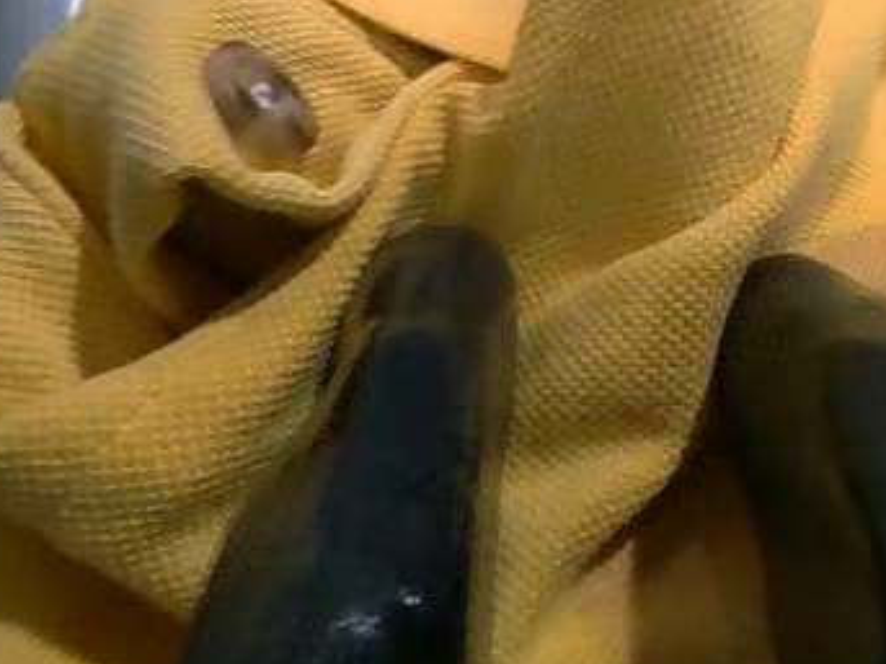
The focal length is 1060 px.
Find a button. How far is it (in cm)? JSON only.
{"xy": [267, 117], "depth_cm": 9.9}
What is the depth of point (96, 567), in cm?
8.1
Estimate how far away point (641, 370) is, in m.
0.090
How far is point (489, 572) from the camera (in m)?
0.075
